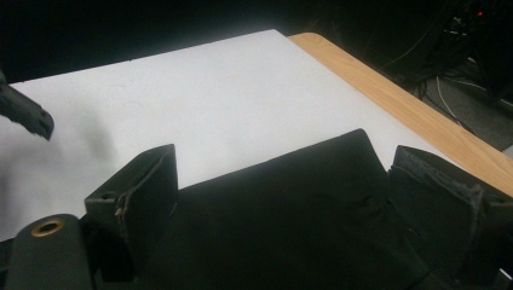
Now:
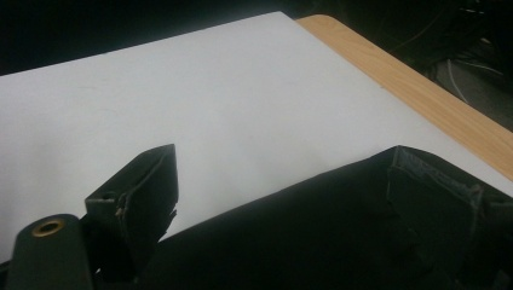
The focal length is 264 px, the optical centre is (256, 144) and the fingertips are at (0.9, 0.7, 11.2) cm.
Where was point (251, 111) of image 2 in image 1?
[248, 106]
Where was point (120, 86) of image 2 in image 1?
[143, 85]
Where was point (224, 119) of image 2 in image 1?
[227, 111]
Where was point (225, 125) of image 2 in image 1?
[228, 116]
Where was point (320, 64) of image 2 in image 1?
[305, 71]
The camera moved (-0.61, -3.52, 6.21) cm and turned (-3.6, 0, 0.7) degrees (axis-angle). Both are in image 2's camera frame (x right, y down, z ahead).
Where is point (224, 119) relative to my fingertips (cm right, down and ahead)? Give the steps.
In image 1: (227, 111)
Lens distortion: small
With the camera's turn undone = (227, 111) rotated by (3.6, 0, -0.7) degrees = (226, 94)
Disparity in y = 94 - 119 = -25 px
Pixels from centre = 94 - 144 = -50 px
Depth = (focal length * move down - pixels from centre * move ahead) / disparity = (264 * (-3.52) - (-50) * 6.21) / (-25) = (-929.28 - (-310.5)) / (-25) = -618.78 / (-25) = 24.8 cm
Right of the camera = (x - centre x) * depth / focal length = (224 - 256) * 24.8 / 264 = -3.0 cm
Down from the camera = (y - centre y) * depth / focal length = (119 - 144) * 24.8 / 264 = -2.3 cm
Offset = (right, down, depth) - fingertips = (-3.0, -2.3, 24.8) - (0.9, 0.7, 11.2) = (-3.9, -3.0, 13.6) cm
Is that point where the fingertips would close? no
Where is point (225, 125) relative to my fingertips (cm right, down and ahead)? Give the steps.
In image 1: (228, 116)
Lens distortion: small
With the camera's turn undone = (228, 116) rotated by (3.6, 0, -0.7) degrees = (227, 99)
Disparity in y = 99 - 125 = -26 px
Pixels from centre = 99 - 144 = -45 px
Depth = (focal length * move down - pixels from centre * move ahead) / disparity = (264 * (-3.52) - (-45) * 6.21) / (-26) = (-929.28 - (-279.45)) / (-26) = -649.83 / (-26) = 25.0 cm
Right of the camera = (x - centre x) * depth / focal length = (225 - 256) * 25.0 / 264 = -2.9 cm
Down from the camera = (y - centre y) * depth / focal length = (125 - 144) * 25.0 / 264 = -1.8 cm
Offset = (right, down, depth) - fingertips = (-2.9, -1.8, 25.0) - (0.9, 0.7, 11.2) = (-3.8, -2.5, 13.8) cm
Is that point where the fingertips would close? no
